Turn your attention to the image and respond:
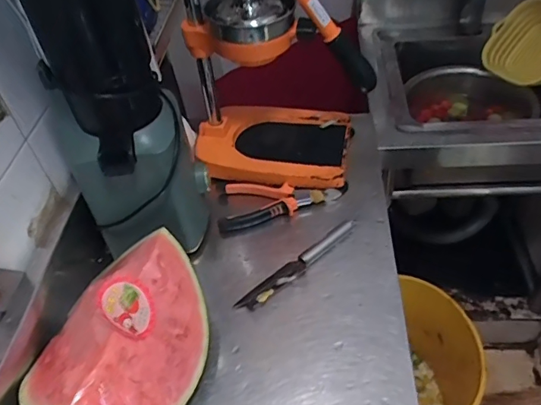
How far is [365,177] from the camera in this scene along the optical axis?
30.29 inches

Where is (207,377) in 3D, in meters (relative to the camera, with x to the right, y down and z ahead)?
(-0.073, 0.204, 0.555)

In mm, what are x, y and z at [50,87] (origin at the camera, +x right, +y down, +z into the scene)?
(-245, -129, 534)

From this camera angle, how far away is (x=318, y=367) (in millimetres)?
551

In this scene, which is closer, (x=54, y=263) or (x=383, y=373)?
(x=383, y=373)

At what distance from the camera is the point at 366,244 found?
26.39 inches

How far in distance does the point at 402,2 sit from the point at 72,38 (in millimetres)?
901

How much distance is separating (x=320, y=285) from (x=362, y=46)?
0.831 m

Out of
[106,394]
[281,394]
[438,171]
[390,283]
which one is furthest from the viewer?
[438,171]

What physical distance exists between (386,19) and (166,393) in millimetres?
1052

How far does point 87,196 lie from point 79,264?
14.2cm

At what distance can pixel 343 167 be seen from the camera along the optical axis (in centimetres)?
74.9

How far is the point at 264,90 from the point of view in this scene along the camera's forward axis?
87.3 centimetres

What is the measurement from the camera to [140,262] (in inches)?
20.23

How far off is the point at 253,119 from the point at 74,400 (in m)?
0.573

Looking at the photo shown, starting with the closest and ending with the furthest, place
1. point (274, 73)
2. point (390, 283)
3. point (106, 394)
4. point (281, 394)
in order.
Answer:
point (106, 394) < point (281, 394) < point (390, 283) < point (274, 73)

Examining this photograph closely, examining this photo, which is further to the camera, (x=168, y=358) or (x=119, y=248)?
(x=119, y=248)

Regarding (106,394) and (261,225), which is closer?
(106,394)

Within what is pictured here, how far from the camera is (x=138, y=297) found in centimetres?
49.6

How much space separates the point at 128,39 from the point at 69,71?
0.070 metres

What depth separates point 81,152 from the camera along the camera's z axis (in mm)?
560

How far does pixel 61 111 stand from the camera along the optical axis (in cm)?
55.0

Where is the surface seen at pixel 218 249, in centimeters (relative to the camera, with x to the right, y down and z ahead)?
(-7.8, 7.1, 71.5)
